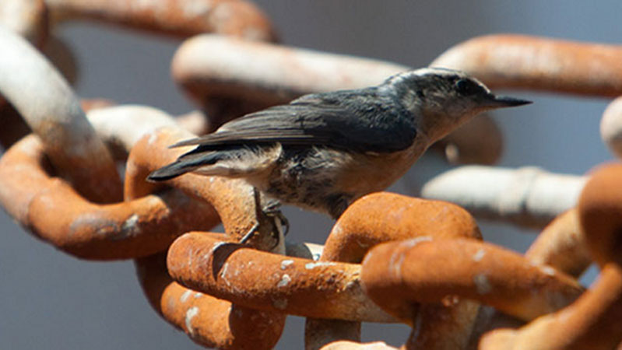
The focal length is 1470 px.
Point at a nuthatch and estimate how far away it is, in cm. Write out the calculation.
Position in the image: (339, 137)
Endpoints: (149, 177), (528, 103)
Span in the image = sqrt((528 - 149)**2 + (177 - 103)**2) = 386 px
Real span ~ 10.8 cm
Distance = focal length * real span / span in the image = 1470 * 10.8 / 386 = 41.1 cm
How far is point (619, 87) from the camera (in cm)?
41.8
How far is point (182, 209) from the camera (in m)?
0.352
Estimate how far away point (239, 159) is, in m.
0.376
